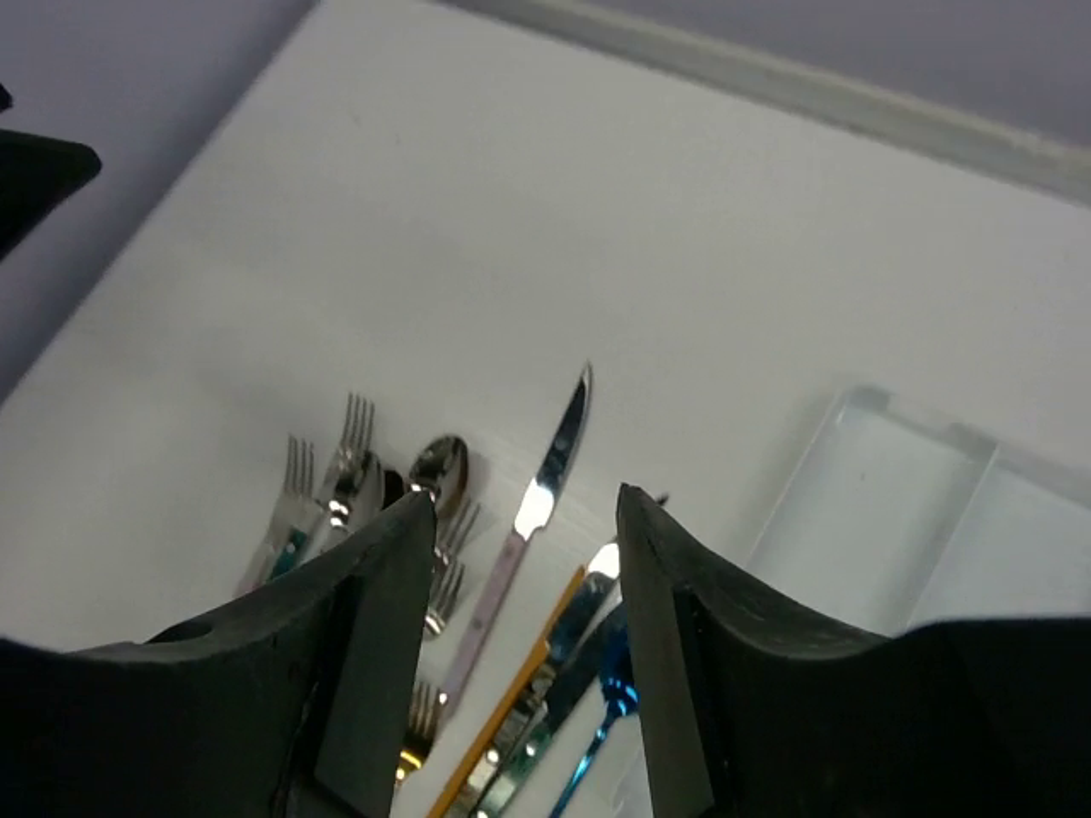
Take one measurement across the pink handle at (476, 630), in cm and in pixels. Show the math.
Real size ~ 10.9 cm
Endpoints: (443, 708), (519, 535)
Size in pixels = sqrt((519 - 443)**2 + (708 - 535)**2) = 189 px
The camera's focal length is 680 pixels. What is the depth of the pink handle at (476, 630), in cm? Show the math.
Depth = focal length * real size / size in pixels = 680 * 10.9 / 189 = 39.2 cm
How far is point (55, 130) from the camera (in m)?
0.536
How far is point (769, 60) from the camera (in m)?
0.478
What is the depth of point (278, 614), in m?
0.079
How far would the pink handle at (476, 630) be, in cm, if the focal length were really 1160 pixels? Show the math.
Depth = focal length * real size / size in pixels = 1160 * 10.9 / 189 = 66.9 cm
